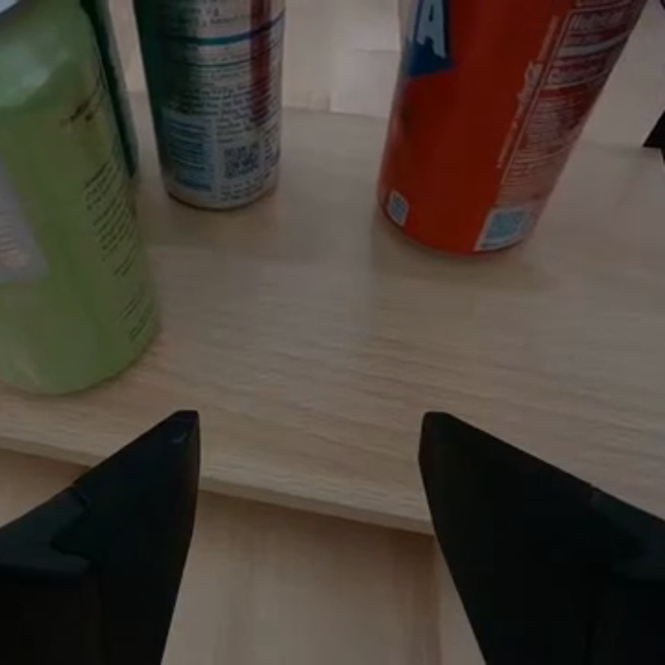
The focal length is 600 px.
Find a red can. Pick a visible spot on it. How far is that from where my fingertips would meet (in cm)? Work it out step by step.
Where the fingertips would meet: pixel (316, 443), depth ≈ 11.0 cm
Red can: pixel (508, 61), depth ≈ 18.1 cm
Ahead = object depth - fingertip depth = 18.1 - 11.0 = 7.1 cm
Right of the fingertips ≈ 6.5 cm
Down from the fingertips ≈ -10.3 cm
Straight-line distance = sqrt(ahead^2 + right^2 + down^2) = sqrt(7.1^2 + 6.5^2 + (-10.3)^2) = 14.1 cm
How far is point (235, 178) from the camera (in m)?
0.251
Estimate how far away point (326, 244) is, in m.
0.248
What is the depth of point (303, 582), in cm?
20.3
